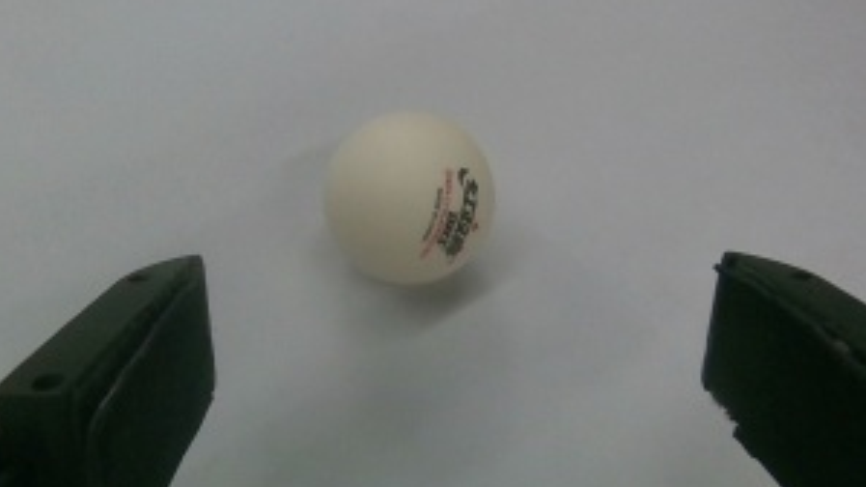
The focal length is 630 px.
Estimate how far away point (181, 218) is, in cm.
16.3
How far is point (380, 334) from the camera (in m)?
0.152
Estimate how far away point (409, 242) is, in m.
0.133
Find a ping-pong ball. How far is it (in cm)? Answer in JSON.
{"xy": [412, 186], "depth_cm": 13.1}
